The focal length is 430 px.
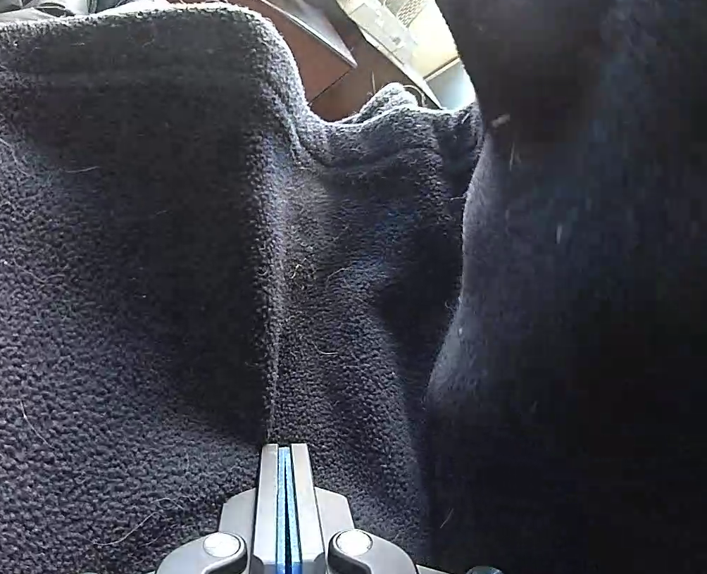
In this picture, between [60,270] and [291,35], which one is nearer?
[60,270]

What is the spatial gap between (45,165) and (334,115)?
1261 millimetres

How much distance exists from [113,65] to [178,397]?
10.8 cm

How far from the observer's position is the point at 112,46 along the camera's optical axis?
0.109 meters

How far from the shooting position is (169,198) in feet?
0.387

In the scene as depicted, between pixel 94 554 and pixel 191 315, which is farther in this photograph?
pixel 191 315

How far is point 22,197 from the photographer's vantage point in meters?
0.095

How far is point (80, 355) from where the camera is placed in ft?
0.303

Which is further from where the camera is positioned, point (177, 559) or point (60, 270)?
point (60, 270)

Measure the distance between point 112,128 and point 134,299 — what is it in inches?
2.18

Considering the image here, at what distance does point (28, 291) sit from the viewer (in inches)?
3.49

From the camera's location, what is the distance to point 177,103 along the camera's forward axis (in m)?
0.119

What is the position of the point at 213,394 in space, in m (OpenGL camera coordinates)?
(-0.039, -0.030, -0.114)

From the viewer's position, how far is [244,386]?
11.9cm

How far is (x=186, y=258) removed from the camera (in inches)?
4.61

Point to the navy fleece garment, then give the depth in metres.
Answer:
(13,250), 0.089 metres

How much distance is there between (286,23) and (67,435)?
3.466ft

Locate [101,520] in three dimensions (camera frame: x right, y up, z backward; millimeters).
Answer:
(-57, -54, -77)
